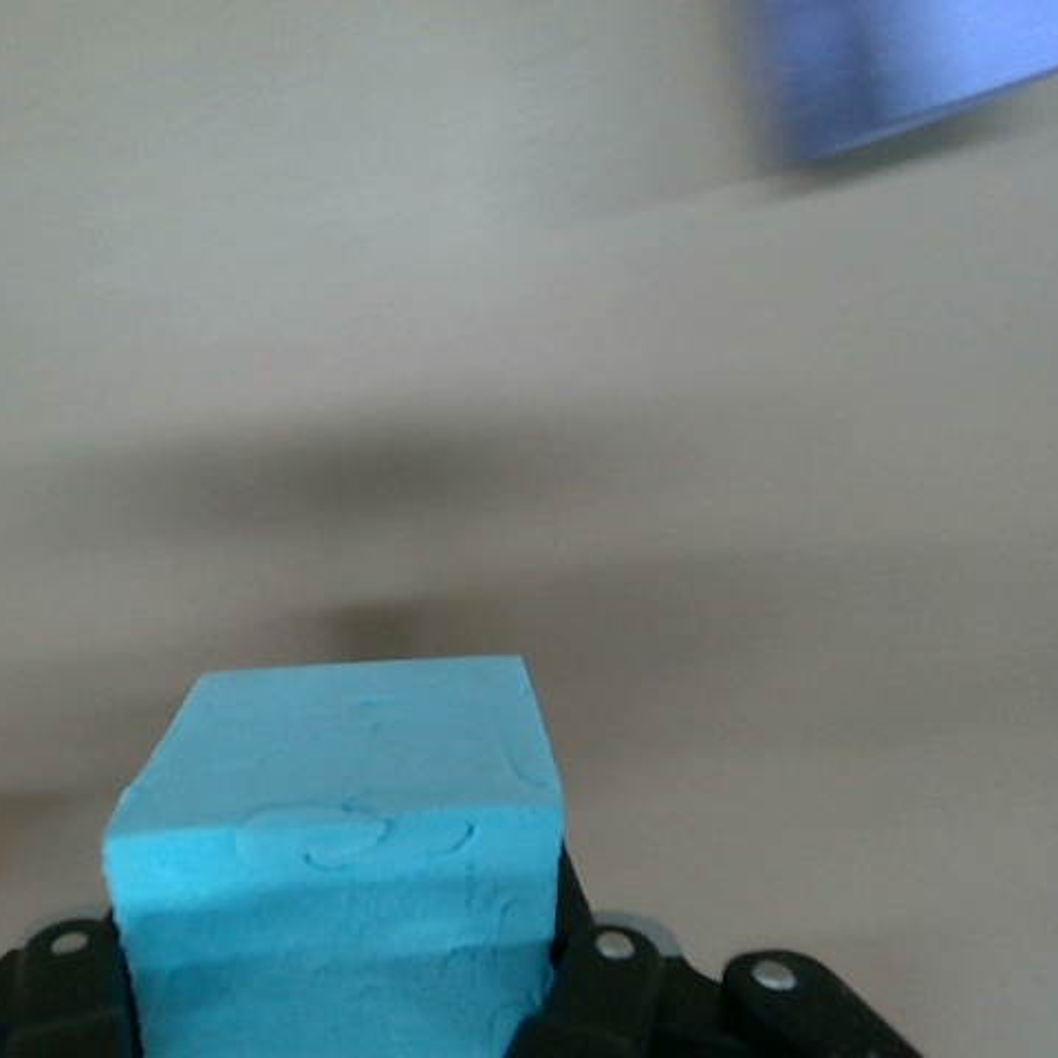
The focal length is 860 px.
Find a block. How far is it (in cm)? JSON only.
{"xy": [331, 849], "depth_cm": 11.1}
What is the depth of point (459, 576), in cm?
24.7
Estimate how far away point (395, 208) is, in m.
0.222
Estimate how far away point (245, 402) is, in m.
0.232
